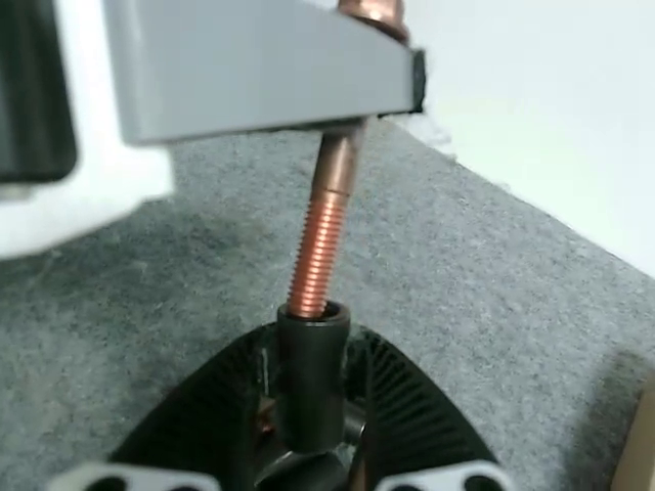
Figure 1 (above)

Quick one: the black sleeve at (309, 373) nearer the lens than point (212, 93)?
nope

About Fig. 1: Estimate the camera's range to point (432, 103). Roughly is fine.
50 centimetres

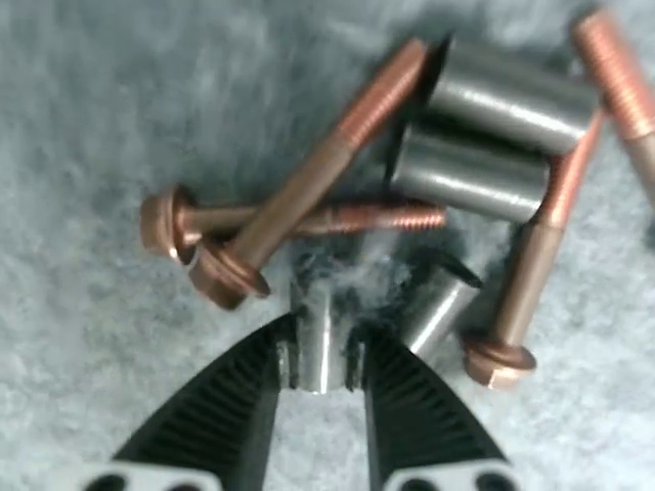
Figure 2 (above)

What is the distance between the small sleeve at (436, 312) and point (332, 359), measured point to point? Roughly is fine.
3 centimetres

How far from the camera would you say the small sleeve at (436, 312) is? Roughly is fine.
12 centimetres

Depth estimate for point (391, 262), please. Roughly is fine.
12 centimetres

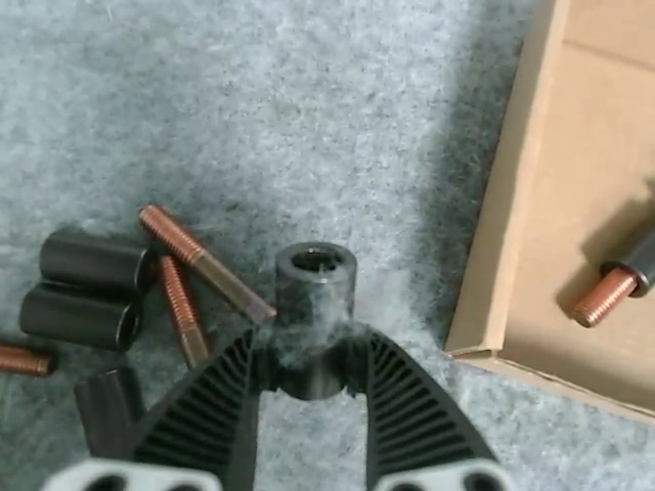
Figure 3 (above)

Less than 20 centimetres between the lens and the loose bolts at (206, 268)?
yep

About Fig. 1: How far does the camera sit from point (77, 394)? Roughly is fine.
20 centimetres

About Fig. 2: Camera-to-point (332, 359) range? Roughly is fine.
12 centimetres

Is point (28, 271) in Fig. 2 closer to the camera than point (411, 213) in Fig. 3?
yep

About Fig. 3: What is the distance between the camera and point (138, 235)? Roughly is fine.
17 centimetres

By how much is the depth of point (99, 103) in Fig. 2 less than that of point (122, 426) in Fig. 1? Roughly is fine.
9 centimetres

